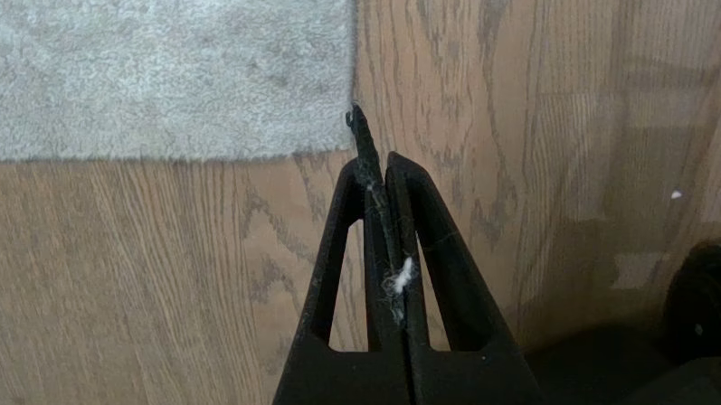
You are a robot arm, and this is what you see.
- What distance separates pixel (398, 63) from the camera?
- 46.9 cm
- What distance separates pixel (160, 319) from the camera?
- 57.8 cm
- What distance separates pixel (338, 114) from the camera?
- 47.1 cm
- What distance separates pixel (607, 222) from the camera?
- 54.1 cm
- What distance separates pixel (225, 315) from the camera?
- 57.7 cm
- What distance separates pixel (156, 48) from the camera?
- 44.0 cm
